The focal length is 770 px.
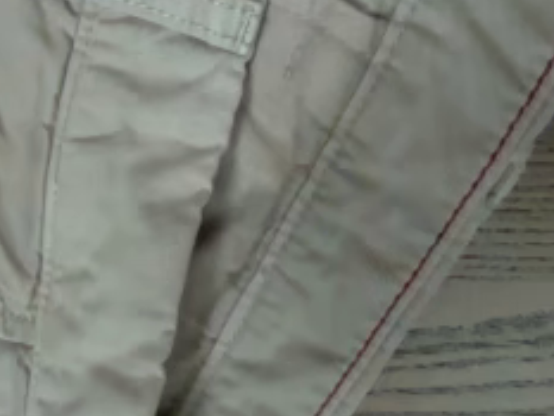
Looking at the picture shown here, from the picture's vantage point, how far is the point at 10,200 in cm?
20.8

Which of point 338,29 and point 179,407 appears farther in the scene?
point 179,407

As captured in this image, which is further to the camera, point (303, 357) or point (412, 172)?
point (303, 357)

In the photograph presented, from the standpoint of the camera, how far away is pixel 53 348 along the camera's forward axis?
210 mm

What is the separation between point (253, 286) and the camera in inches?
7.53

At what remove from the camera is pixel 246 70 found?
0.177 meters

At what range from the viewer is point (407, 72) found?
167mm

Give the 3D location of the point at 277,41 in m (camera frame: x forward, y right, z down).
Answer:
(0.174, 0.000, -0.037)

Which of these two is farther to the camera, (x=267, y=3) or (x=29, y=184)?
(x=29, y=184)

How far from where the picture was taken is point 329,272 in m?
0.186

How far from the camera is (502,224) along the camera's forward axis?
0.174 metres

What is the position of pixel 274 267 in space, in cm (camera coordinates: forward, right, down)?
(18.9, -0.1, 1.5)

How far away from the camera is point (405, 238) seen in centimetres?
17.9

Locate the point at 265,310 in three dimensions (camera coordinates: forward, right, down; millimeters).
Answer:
(193, -3, 25)

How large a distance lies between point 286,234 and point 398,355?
0.043m

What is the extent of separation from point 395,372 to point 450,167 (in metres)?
0.057

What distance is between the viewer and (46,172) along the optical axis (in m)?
0.200

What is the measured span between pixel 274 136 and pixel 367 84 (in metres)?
0.025

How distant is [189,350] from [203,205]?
0.130 feet

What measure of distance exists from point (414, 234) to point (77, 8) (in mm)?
96

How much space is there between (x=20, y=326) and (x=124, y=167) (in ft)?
0.194
